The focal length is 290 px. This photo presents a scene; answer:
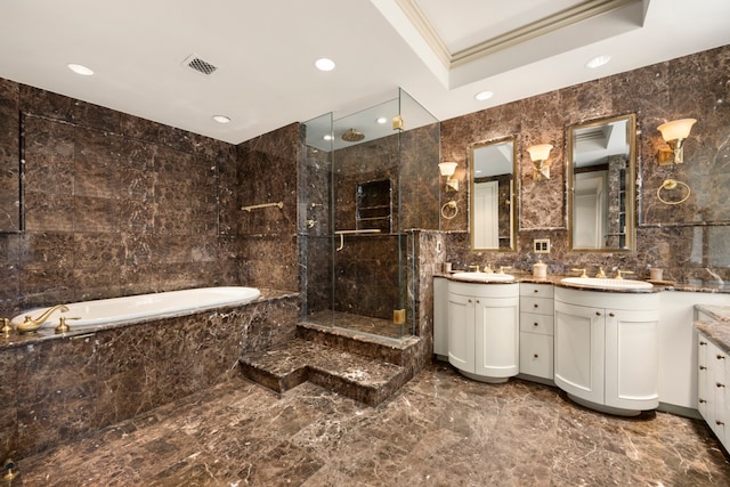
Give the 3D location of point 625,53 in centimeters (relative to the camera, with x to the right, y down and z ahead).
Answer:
(187, -137, 206)

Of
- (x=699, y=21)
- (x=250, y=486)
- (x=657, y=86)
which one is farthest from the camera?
(x=657, y=86)

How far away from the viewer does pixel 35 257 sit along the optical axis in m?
2.48

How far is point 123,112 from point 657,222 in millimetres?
4942

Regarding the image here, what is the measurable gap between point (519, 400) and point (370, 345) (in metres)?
1.24

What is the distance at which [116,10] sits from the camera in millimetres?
1665

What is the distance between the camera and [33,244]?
2.47 meters

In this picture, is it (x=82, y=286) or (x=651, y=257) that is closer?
(x=651, y=257)

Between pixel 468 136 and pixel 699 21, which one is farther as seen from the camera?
pixel 468 136

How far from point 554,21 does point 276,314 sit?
3.36m

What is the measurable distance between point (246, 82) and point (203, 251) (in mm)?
2150

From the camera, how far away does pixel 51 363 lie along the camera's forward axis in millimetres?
1744

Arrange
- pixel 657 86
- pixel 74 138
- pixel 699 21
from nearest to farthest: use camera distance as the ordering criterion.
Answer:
pixel 699 21, pixel 657 86, pixel 74 138

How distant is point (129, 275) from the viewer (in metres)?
3.02

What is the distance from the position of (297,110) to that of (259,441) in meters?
2.85

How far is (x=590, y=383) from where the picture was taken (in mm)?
2023

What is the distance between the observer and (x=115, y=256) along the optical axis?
2.93 meters

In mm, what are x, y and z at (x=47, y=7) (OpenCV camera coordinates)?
(-1812, -1347, 1634)

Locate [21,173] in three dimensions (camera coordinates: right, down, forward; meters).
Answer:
(-2.88, -0.58, 2.40)

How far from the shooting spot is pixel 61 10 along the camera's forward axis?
65.4 inches

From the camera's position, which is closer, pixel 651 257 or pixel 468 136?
pixel 651 257

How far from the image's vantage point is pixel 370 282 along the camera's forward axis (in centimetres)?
352

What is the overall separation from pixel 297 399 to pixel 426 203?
231 centimetres
